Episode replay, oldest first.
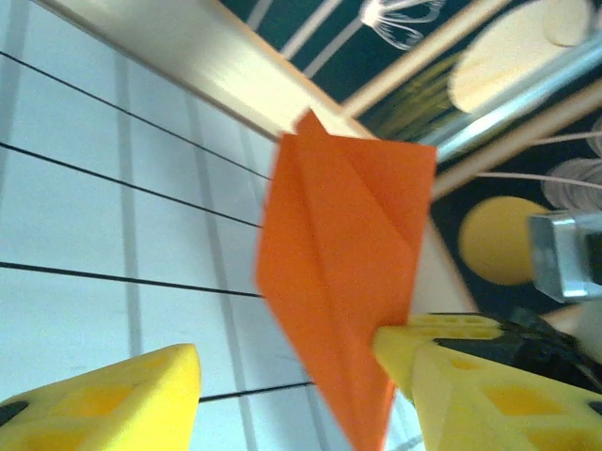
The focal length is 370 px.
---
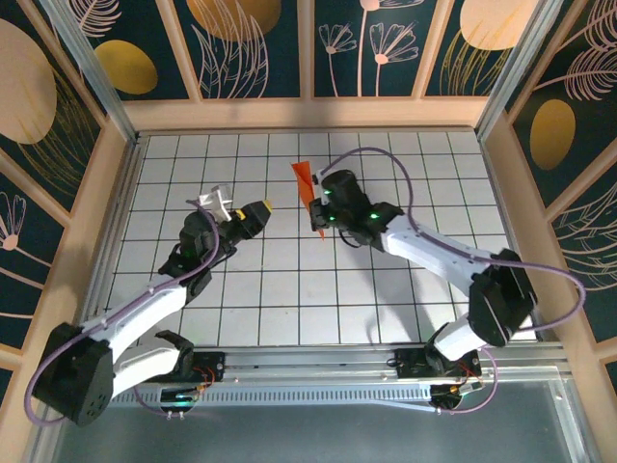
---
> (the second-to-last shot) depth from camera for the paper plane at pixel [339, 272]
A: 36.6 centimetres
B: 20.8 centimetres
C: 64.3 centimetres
B
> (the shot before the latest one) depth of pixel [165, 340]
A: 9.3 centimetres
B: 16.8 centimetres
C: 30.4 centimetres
C
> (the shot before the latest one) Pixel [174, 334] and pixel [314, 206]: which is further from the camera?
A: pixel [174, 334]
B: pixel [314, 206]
A
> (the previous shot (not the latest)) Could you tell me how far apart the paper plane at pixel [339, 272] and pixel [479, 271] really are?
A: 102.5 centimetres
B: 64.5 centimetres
B
